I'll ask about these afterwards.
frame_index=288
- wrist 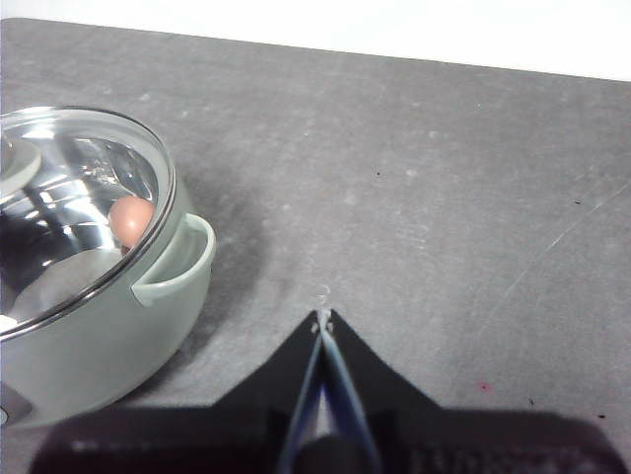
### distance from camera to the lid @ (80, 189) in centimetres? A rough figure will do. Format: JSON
{"estimate_cm": 42}

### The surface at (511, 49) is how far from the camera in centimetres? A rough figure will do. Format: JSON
{"estimate_cm": 68}

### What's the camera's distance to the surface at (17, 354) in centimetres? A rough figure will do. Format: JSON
{"estimate_cm": 26}

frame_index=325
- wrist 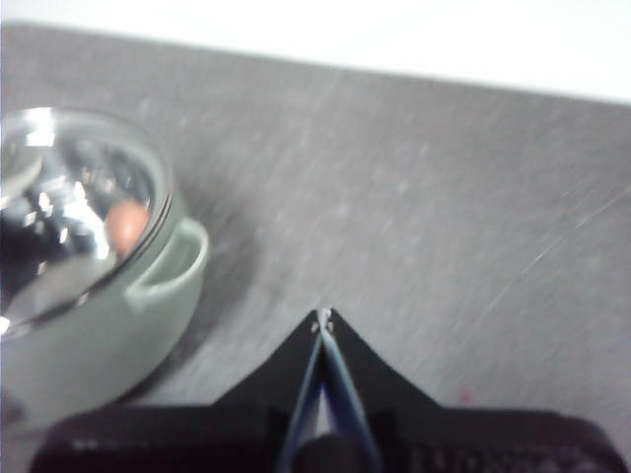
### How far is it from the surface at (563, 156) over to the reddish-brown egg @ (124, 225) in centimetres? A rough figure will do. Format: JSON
{"estimate_cm": 54}

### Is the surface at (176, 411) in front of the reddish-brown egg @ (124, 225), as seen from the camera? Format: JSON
{"estimate": true}

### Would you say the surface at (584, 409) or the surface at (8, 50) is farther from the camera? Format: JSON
{"estimate": "surface at (8, 50)"}

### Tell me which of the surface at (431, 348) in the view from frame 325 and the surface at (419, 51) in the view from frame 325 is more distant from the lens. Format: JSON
{"estimate": "surface at (419, 51) in the view from frame 325"}

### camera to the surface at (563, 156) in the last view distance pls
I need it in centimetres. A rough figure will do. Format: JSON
{"estimate_cm": 59}

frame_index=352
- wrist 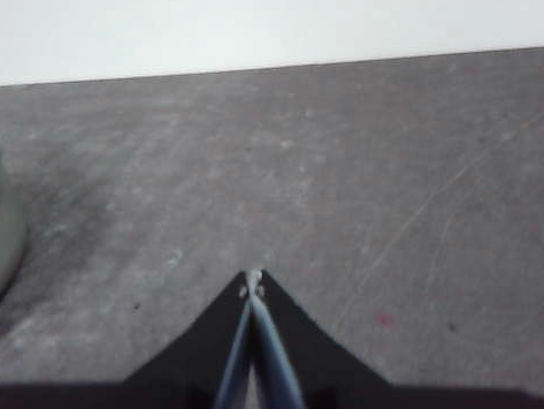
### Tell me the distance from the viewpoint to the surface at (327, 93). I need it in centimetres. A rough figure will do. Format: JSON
{"estimate_cm": 65}

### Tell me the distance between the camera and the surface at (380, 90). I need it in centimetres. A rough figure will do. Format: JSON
{"estimate_cm": 64}

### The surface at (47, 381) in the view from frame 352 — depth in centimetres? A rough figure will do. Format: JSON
{"estimate_cm": 30}

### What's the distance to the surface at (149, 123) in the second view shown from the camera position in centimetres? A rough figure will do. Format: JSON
{"estimate_cm": 65}

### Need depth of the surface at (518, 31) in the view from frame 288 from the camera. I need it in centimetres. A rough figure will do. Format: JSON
{"estimate_cm": 65}

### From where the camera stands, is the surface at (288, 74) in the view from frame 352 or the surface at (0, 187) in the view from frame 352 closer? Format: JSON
{"estimate": "surface at (0, 187) in the view from frame 352"}

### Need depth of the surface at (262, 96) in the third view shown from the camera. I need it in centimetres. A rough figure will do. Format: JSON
{"estimate_cm": 67}

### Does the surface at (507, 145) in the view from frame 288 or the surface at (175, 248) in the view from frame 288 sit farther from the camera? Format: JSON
{"estimate": "surface at (507, 145) in the view from frame 288"}

